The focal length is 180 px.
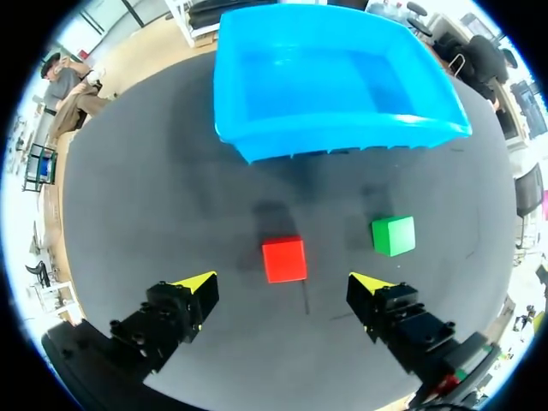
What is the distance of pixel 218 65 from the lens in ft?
0.278

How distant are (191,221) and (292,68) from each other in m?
0.189

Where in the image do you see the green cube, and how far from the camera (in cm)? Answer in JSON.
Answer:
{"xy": [393, 235], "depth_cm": 12.4}

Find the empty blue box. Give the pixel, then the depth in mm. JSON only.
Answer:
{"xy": [258, 128], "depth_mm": 85}

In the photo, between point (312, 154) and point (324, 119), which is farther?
point (312, 154)

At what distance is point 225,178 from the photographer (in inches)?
5.99

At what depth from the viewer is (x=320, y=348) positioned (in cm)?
14.8

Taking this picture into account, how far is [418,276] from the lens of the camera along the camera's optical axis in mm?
152

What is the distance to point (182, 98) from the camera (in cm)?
15.7

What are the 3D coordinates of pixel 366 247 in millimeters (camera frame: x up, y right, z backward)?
(-35, 79, -153)

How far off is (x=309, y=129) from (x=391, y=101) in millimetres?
157

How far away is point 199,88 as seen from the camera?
0.158 metres

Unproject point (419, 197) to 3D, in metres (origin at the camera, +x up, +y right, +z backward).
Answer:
(0.013, 0.150, -0.155)

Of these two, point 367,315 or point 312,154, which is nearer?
point 367,315

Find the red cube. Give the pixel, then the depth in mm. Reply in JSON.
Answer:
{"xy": [284, 259], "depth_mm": 126}

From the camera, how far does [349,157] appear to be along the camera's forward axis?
6.09 inches

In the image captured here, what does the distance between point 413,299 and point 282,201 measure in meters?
0.121

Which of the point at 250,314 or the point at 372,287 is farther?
the point at 250,314

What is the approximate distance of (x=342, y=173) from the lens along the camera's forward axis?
0.505 ft

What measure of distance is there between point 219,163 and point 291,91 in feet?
0.334
